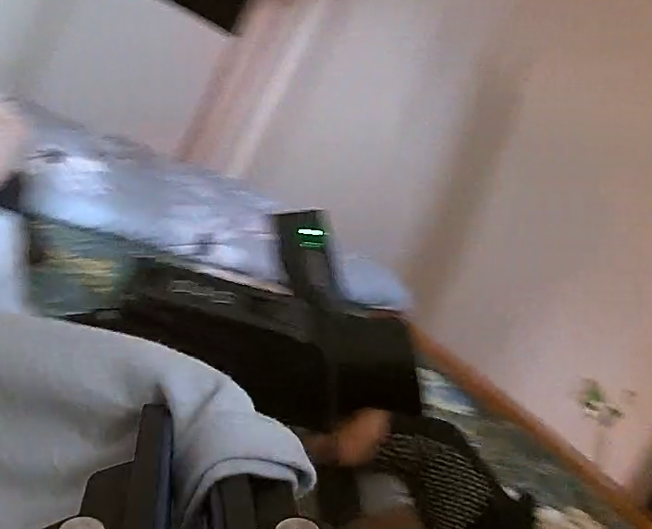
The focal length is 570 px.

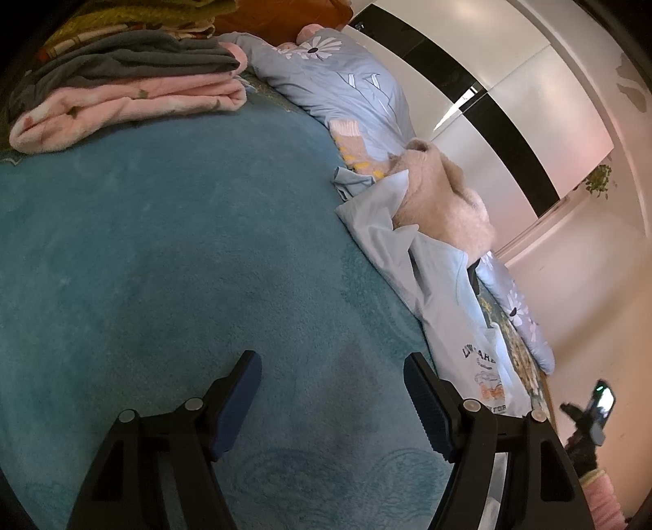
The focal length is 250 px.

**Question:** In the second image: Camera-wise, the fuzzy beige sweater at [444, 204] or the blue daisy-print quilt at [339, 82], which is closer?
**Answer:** the fuzzy beige sweater

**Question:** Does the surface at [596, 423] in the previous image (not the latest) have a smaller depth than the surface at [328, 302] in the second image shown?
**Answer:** nope

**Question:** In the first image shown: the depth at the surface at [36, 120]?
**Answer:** about 1.17 metres

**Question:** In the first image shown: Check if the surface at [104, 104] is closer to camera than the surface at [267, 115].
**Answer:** yep

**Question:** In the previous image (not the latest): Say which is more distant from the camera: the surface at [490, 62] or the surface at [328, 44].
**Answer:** the surface at [328, 44]

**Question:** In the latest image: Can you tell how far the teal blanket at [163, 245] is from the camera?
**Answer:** about 0.12 metres

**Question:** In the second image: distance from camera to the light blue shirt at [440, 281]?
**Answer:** about 0.34 metres

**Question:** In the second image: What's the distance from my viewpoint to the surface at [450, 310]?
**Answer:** about 0.31 metres

